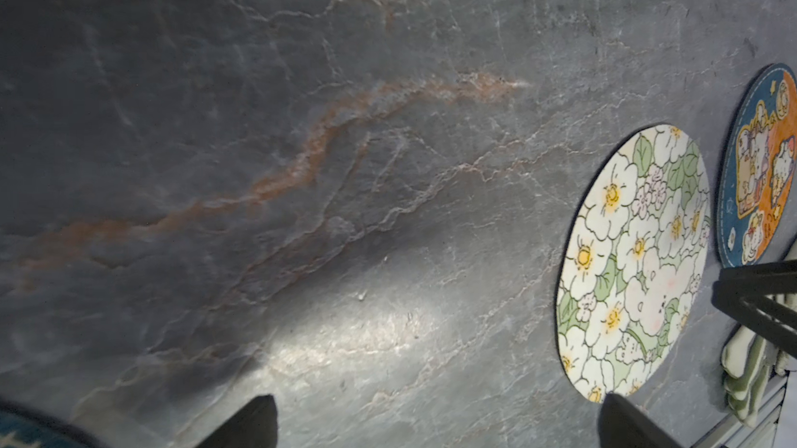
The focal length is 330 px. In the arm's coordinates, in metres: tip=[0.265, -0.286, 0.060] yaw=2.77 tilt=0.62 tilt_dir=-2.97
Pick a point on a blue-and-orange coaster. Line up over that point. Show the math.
Blue-and-orange coaster: at (756, 182)
Where the gripper would land: (373, 349)
Error right in the picture ≈ 0.361 m
Error up in the picture ≈ 0.057 m
Picture right, in the arm's axes = (cos(yaw), sin(yaw)) = (cos(2.77), sin(2.77)) = (-0.932, 0.363)
Picture up, in the arm's axes = (-sin(yaw), cos(yaw)) = (-0.363, -0.932)
Move = error right × picture right + error up × picture up = 0.361 × (-0.932, 0.363) + 0.057 × (-0.363, -0.932) = (-0.357, 0.078) m
Goal = tip + move = (0.265, -0.286) + (-0.357, 0.078) = (-0.092, -0.208) m
Length of the move = √((-0.357)² + 0.078²) = 0.365 m
Lined up before the move (within 0.02 m)? 0.365 ≥ 0.02, so no
